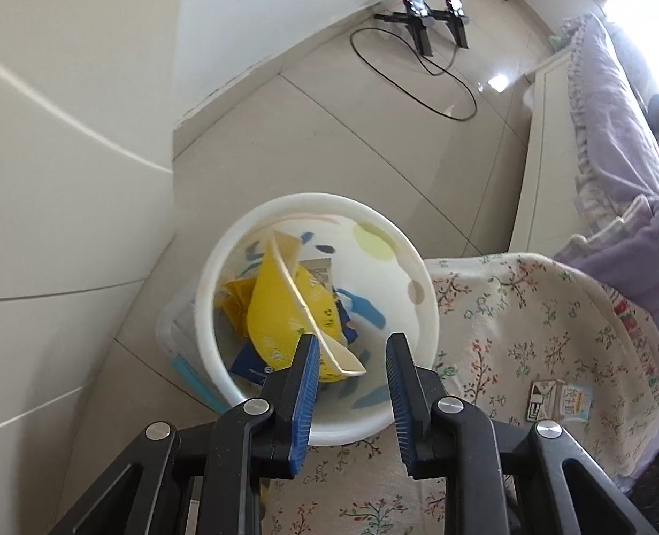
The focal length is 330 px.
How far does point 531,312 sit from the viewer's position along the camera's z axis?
0.322 m

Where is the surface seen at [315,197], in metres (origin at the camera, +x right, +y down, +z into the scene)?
(-0.012, -0.057, 0.263)

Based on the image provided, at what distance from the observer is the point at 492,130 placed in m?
0.955

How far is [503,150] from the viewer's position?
3.128ft

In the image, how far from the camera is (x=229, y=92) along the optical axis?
0.513 metres

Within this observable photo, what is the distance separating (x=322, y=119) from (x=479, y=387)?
2.008ft

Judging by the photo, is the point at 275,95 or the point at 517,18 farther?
the point at 517,18

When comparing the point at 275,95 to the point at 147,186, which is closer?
the point at 147,186

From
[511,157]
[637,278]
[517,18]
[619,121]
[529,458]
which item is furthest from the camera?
[517,18]

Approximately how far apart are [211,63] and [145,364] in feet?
1.520

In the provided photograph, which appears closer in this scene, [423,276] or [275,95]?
[423,276]

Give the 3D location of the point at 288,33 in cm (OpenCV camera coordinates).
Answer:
(-8.9, -45.5, 52.2)

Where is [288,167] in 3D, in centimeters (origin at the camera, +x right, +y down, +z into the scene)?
(-8.1, -19.3, 61.7)

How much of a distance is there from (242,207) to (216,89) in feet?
0.712

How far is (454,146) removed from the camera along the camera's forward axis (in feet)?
2.756

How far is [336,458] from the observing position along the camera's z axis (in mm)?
267

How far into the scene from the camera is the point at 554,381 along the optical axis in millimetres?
278

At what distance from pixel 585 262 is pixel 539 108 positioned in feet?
3.437

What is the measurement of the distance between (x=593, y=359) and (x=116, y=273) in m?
0.591

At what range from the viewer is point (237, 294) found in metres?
0.331

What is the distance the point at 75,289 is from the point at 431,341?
30.6 centimetres

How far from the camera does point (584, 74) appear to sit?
68.4 cm

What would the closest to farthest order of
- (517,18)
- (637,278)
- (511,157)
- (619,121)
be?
(637,278), (619,121), (511,157), (517,18)
